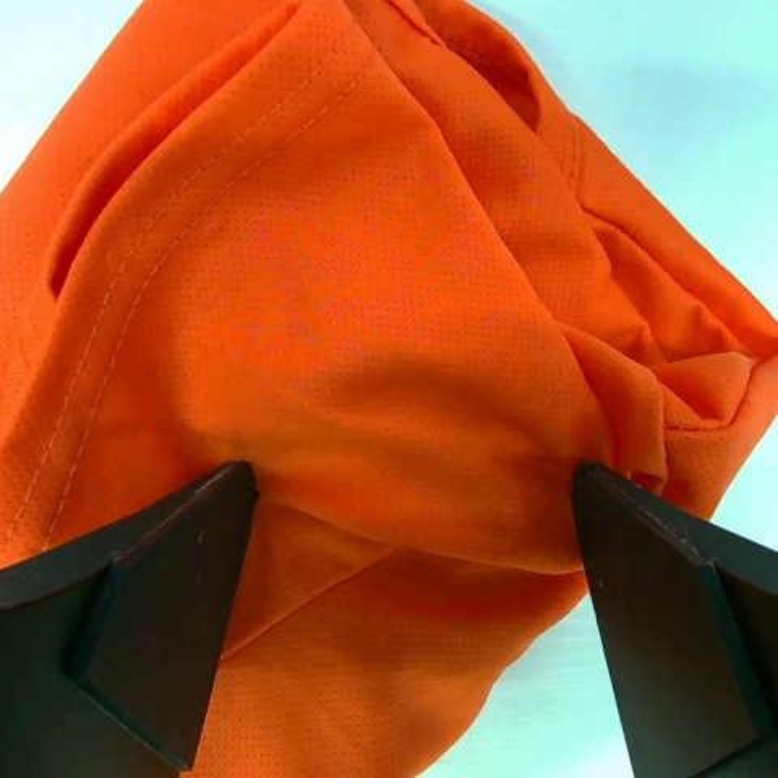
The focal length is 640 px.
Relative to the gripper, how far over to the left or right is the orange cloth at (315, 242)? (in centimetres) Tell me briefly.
Looks like 2.0 centimetres to the left.

